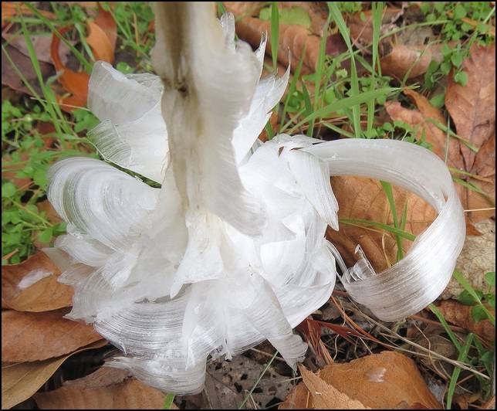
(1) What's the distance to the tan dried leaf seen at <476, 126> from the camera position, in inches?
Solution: Looks like 11.6 in.
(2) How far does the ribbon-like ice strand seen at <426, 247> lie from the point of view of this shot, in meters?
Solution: The camera is 0.198 m from the ribbon-like ice strand seen at <426, 247>.
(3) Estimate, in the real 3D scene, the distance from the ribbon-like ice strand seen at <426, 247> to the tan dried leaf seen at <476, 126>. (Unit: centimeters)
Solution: They're about 11.4 cm apart.
